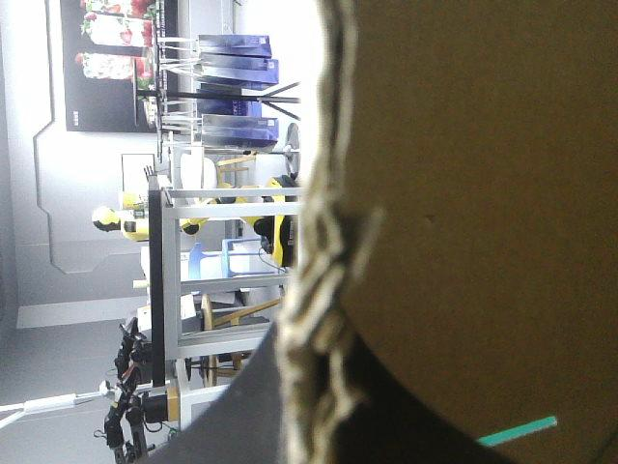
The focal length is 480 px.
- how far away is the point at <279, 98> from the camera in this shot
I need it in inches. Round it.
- About 98 inches.
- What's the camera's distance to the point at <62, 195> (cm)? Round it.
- About 535 centimetres.
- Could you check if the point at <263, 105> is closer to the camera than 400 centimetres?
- Yep.
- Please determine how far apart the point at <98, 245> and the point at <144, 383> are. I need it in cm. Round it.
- About 388 centimetres.
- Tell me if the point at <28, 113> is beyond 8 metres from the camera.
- Nope.
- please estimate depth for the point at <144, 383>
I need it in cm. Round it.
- About 205 centimetres.
